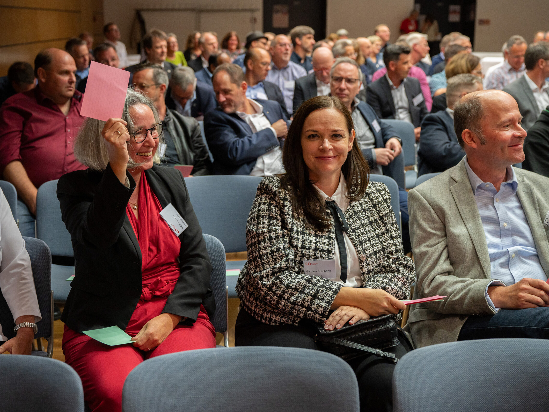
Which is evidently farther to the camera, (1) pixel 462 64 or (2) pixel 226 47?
(2) pixel 226 47

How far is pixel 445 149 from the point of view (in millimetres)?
3645

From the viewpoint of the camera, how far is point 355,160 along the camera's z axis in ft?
7.17

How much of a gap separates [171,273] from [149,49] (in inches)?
221

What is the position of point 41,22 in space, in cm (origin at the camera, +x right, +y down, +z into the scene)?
(-414, -326, 962)

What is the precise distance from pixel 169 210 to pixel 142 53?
9540 millimetres

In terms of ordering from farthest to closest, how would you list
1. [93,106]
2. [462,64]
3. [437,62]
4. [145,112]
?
[437,62], [462,64], [145,112], [93,106]

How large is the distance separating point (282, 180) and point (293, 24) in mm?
15147

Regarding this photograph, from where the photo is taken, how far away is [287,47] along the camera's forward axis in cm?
705

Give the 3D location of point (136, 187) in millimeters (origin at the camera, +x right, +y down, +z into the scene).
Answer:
(-507, -68, 1993)

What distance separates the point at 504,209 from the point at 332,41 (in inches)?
332

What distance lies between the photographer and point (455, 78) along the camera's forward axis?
3977 mm

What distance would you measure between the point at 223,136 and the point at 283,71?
4122mm

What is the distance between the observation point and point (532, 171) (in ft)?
9.41

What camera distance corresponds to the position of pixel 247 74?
559 centimetres

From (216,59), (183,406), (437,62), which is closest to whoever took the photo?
(183,406)

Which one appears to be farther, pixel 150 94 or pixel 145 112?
pixel 150 94

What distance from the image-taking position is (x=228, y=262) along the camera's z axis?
295 cm

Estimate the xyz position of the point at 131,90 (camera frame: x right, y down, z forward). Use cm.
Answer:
(-53, -43, 200)

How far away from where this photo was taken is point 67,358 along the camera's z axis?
1.76 m

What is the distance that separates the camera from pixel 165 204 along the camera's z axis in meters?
2.00

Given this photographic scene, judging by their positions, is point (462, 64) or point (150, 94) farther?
point (462, 64)

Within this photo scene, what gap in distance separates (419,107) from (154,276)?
164 inches
